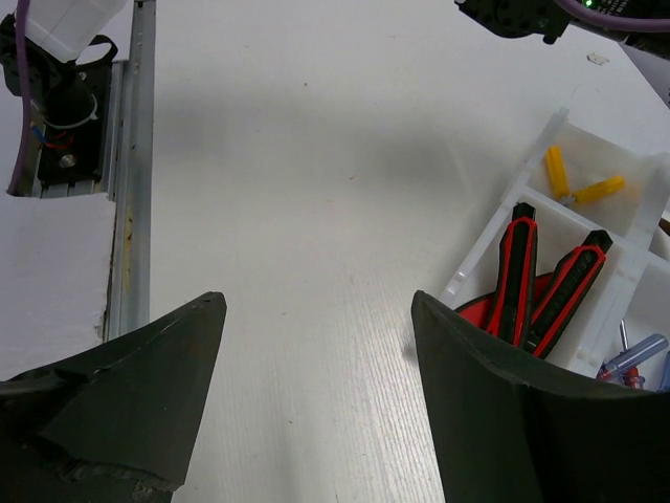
Input: Hey, which is nearer the camera, pixel x=430, y=114 or pixel x=365, y=253?
A. pixel x=430, y=114
B. pixel x=365, y=253
Output: B
Input: Quick one: depth of pixel x=598, y=65?
A. 60 centimeters
B. 191 centimeters
C. 107 centimeters
D. 34 centimeters
Output: A
Input: What's the distance from my viewpoint to pixel x=518, y=194?
A. 39 centimeters
B. 58 centimeters
C. 26 centimeters
D. 17 centimeters
Output: A
Input: Distance of pixel x=248, y=77 from the lens?
A. 86 centimeters
B. 58 centimeters
Output: B
Input: Is the gap between the camera and pixel x=192, y=67 smaller than 30 centimeters?
A. No
B. Yes
Output: A
Input: What distance is pixel x=618, y=114 from the camera at?
A. 56 centimeters
B. 158 centimeters
C. 267 centimeters
D. 94 centimeters
Output: A
